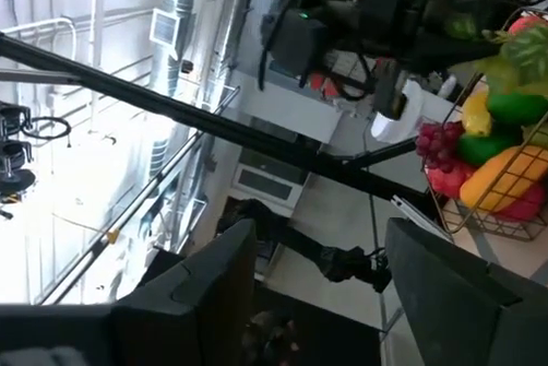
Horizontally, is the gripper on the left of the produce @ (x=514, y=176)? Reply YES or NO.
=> YES.
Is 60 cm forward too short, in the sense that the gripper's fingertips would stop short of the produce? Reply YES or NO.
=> NO.
